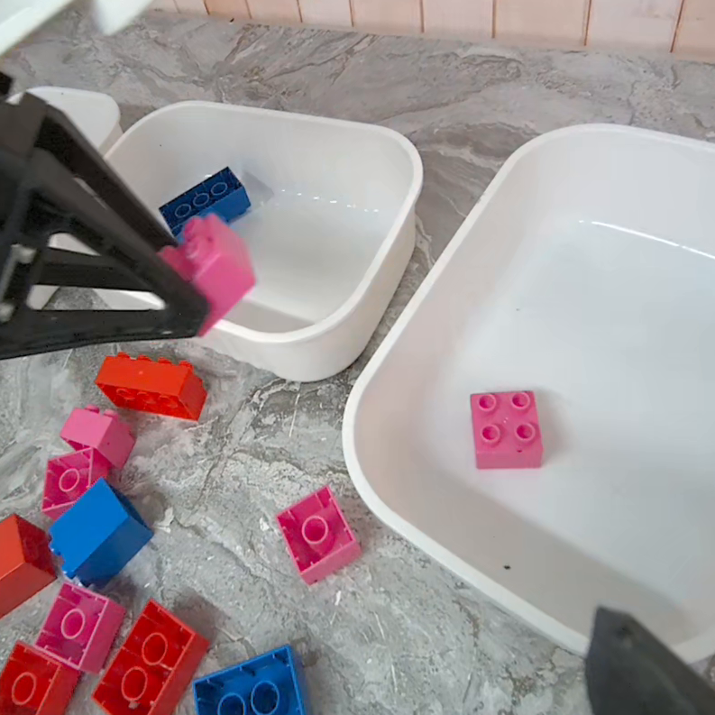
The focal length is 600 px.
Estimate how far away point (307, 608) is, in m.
0.30
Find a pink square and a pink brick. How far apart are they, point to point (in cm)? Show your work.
Pink square: at (505, 413), depth: about 30.7 cm
Pink brick: at (84, 619), depth: about 30.9 cm
Offset in the image plane: about 23.6 cm
Depth offset = 30.9 - 30.7 = 0.2 cm
Distance = sqrt(offset in the image plane^2 + depth offset^2) = sqrt(23.6^2 + 0.2^2) = 23.6 cm
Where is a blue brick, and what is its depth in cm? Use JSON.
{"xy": [252, 710], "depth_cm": 26.5}
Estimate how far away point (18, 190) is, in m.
0.17
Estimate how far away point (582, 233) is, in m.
0.37
